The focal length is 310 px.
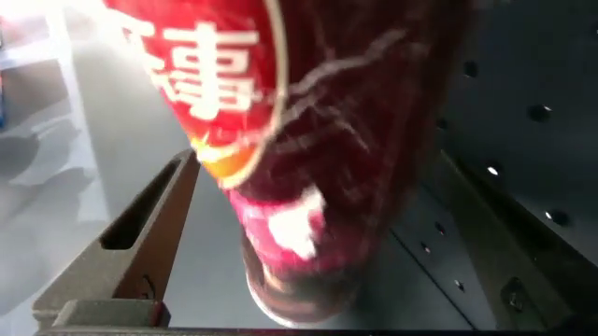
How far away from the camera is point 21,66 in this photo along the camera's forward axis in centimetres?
30.2

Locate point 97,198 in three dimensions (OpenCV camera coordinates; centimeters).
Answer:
(-13.9, 2.0, 20.8)

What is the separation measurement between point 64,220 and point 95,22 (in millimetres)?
266

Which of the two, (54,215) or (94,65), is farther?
(94,65)

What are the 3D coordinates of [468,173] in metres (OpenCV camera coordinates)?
(0.057, 0.001, 0.105)

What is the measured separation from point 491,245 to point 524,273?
13 millimetres

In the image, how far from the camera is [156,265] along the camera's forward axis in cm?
8.4

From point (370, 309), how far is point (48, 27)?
17.35 inches

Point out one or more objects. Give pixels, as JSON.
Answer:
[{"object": "back chip can", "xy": [346, 187]}]

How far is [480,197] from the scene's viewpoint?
0.092 meters

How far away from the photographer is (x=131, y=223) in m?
0.084

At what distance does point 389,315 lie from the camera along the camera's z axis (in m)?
0.168

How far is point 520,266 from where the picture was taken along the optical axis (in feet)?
0.247

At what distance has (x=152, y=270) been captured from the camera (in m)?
0.082

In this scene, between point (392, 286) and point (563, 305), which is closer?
point (563, 305)

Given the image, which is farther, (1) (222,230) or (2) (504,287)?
(1) (222,230)

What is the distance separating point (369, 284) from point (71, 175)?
218 mm

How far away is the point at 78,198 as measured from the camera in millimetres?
208
